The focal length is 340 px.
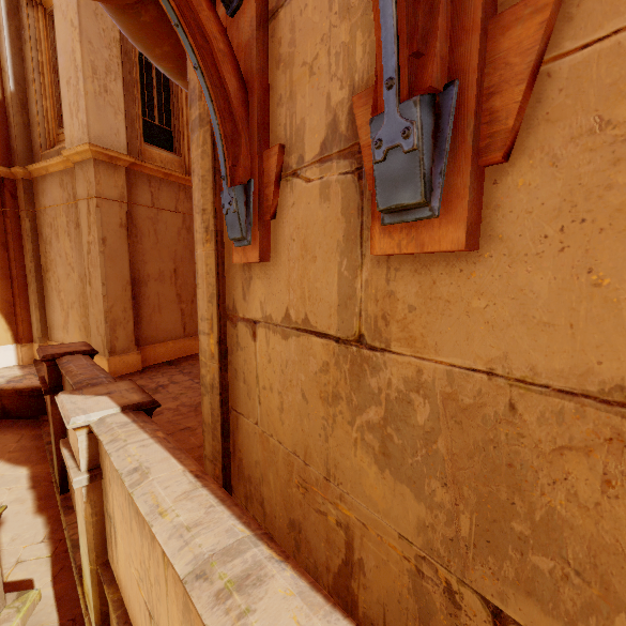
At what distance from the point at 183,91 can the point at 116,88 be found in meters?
2.28

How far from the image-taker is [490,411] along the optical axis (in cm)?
88

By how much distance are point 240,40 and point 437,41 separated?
125 cm

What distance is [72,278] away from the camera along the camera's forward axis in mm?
7764

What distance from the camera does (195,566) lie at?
1.16 meters

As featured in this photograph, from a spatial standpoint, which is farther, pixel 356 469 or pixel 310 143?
pixel 310 143

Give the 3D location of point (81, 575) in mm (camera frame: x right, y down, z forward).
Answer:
(-2171, 2463, 3096)

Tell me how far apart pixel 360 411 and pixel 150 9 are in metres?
2.73

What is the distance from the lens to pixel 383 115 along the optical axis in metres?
0.90

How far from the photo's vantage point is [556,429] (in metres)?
0.76

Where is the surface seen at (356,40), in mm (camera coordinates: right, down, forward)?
(144, -900, 1161)

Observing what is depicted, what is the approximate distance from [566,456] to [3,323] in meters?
10.9

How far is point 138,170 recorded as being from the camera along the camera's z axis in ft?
24.9

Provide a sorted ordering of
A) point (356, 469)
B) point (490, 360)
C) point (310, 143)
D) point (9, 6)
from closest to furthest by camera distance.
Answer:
point (490, 360) < point (356, 469) < point (310, 143) < point (9, 6)

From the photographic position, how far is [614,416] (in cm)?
68

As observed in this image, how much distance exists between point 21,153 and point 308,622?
10.7m

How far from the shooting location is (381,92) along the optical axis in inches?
35.5

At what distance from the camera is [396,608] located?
3.84 feet

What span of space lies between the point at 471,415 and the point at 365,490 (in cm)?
56

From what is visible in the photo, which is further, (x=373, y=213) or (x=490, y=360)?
(x=373, y=213)

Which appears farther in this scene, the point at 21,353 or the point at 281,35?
the point at 21,353

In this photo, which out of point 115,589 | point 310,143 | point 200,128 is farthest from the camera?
point 115,589

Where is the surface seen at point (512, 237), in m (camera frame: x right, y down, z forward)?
(0.46, -0.18, 0.81)
